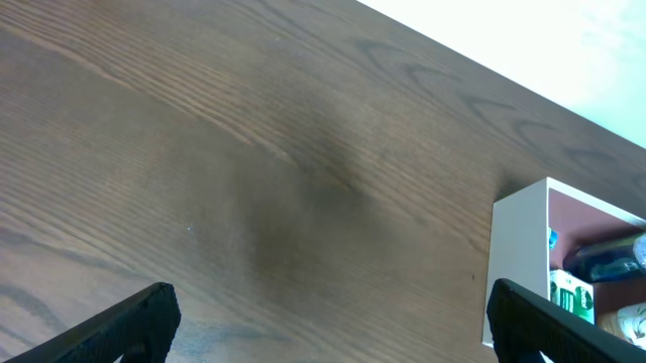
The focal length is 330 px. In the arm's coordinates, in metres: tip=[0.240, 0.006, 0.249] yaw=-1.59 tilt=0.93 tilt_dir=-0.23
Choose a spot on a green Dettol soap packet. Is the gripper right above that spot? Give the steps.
Green Dettol soap packet: pixel (570, 291)
Spot straight below the gripper: (250, 325)
Error right in the picture: about 0.376 m
Error up in the picture: about 0.042 m
Picture right, in the arm's axes = (cos(yaw), sin(yaw)) = (cos(-1.59), sin(-1.59)) = (-0.019, -1.000)
Picture up, in the arm's axes = (-sin(yaw), cos(yaw)) = (1.000, -0.019)
Move = error right * picture right + error up * picture up = 0.376 * (-0.019, -1.000) + 0.042 * (1.000, -0.019) = (0.035, -0.377) m
New position = tip + move = (0.240, 0.006) + (0.035, -0.377) = (0.275, -0.371) m
Distance to move = sqrt(0.035^2 + (-0.377)^2) = 0.379 m
Lined up (within 0.02 m)? 0.379 >= 0.02, so no
